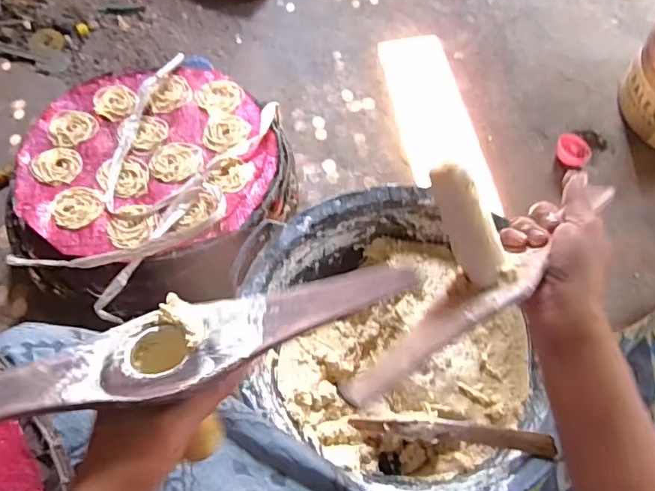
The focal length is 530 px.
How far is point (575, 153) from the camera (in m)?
0.942
